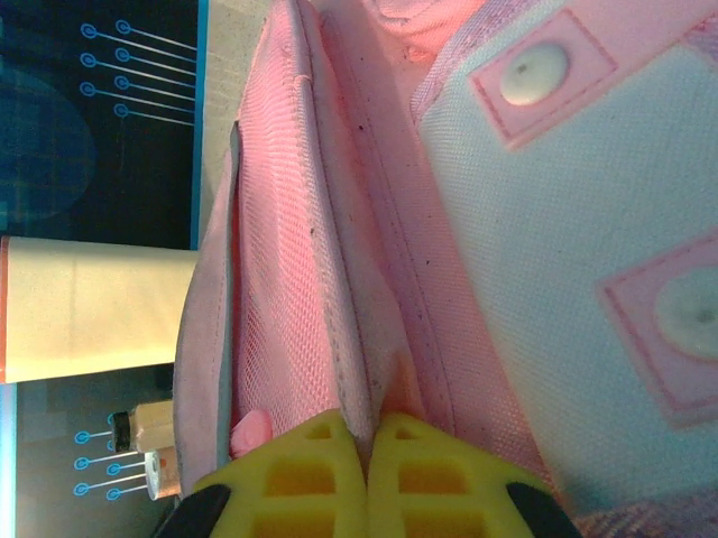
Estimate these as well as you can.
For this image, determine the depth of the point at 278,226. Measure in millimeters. 110 millimeters
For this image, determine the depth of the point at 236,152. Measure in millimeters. 134 millimeters
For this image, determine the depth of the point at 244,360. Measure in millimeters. 127 millimeters
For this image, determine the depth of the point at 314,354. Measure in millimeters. 92 millimeters
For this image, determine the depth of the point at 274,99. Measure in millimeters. 117 millimeters
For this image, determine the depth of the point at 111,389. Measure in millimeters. 611 millimeters
